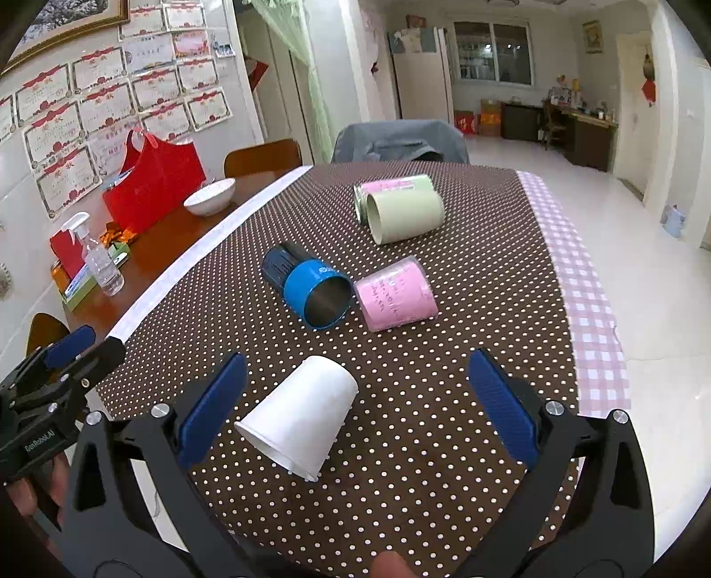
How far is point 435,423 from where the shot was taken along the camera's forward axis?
0.204 meters

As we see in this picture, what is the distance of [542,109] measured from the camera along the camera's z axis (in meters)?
3.065

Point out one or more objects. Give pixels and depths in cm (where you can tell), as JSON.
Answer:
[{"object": "brown dotted tablecloth", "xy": [467, 267], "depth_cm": 35.3}, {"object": "checked strip", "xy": [582, 285], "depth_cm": 28.3}, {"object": "white paper cup", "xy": [302, 418]}, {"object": "blue cup", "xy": [311, 287], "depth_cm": 27.1}, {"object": "pink cup", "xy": [396, 296], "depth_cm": 26.1}]

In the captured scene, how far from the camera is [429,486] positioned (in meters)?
0.161

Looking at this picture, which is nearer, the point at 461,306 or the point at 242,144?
the point at 461,306

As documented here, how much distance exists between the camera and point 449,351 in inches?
10.22

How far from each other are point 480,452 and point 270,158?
1166 mm

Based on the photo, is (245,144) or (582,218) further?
(582,218)

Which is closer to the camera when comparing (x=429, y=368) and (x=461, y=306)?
(x=429, y=368)

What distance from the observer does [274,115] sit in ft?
7.047

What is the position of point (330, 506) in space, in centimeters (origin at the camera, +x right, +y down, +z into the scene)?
(-2.1, 17.9, 15.8)

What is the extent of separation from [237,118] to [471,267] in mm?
1585

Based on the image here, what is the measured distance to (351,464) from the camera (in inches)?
7.31

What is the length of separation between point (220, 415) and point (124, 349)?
1.338ft

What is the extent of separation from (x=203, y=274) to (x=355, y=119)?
7.356ft

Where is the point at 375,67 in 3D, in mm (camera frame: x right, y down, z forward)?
(193, -2144, 2265)

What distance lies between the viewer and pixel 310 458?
0.480 ft

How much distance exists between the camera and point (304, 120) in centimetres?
220.9
